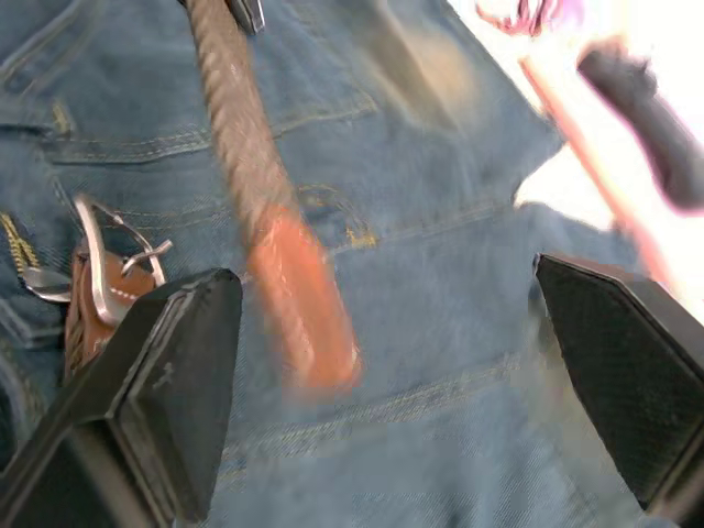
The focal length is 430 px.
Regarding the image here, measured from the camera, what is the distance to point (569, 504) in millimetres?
201

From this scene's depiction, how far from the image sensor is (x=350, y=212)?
0.229 m

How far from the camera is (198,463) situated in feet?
0.230

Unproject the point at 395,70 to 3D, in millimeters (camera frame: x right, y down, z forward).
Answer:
(36, -142, 328)

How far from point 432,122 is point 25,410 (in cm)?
28.3

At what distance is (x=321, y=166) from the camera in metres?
0.237

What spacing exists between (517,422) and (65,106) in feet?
0.848

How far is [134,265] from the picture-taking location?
16.0cm

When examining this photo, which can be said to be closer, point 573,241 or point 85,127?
point 85,127

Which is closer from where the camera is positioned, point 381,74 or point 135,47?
point 135,47

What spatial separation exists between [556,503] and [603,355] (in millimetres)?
162

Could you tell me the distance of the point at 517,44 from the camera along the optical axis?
0.480 metres

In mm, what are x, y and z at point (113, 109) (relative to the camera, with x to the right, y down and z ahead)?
(-111, -70, 203)

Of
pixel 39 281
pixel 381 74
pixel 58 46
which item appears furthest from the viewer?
pixel 381 74

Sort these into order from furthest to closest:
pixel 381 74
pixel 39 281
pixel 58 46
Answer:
pixel 381 74 > pixel 58 46 > pixel 39 281

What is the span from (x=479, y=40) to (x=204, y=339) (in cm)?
46.1

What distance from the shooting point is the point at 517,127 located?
0.378 meters

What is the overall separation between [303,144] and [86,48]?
0.114 m

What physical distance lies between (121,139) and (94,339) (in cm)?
10.6

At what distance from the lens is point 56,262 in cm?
16.0

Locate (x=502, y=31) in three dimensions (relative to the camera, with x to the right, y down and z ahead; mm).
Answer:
(173, -254, 483)

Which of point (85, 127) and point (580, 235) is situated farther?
point (580, 235)

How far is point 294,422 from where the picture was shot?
0.555ft
